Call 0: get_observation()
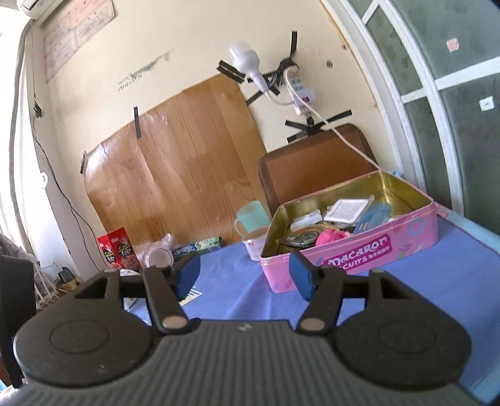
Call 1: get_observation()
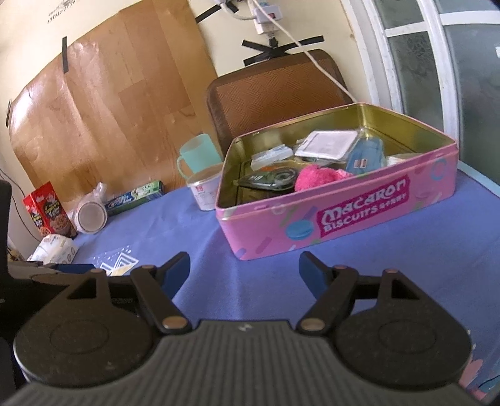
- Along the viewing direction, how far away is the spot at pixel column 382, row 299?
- 6.3 cm
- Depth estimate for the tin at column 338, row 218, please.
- 21.1 cm
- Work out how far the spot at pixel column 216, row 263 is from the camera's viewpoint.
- 25.0 cm
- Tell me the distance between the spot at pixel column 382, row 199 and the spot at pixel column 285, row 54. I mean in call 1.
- 45.8 cm
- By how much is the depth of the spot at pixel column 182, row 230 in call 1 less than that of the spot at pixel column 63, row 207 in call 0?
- 44.9 cm
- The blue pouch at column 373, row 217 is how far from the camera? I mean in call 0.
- 36.8 cm
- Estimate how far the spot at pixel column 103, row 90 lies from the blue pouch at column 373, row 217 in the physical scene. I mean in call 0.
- 98.4 cm
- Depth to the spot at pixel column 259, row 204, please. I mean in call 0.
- 65.0 cm
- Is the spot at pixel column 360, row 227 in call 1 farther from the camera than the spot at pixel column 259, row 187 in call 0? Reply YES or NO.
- NO
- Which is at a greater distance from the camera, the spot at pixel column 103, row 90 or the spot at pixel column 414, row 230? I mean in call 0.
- the spot at pixel column 103, row 90
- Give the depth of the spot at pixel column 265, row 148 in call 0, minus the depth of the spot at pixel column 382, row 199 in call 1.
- 49.3 cm
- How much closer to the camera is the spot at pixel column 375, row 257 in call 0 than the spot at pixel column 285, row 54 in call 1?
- 19.9 cm
